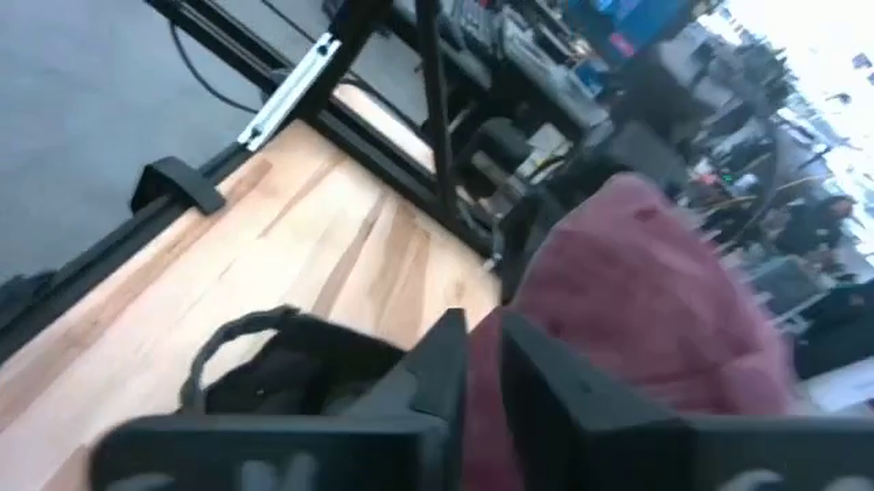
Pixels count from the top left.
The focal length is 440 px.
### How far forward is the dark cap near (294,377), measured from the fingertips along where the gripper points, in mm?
about 143mm

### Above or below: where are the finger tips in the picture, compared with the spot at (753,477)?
above

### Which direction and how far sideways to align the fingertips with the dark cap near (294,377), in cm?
left 10.4cm

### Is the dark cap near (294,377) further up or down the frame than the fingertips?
down

